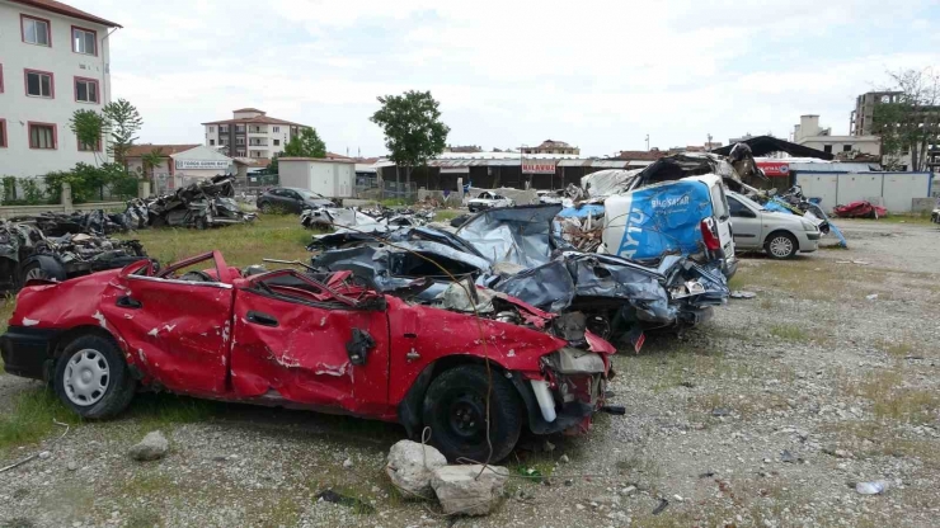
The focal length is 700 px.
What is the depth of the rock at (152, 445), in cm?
455.1
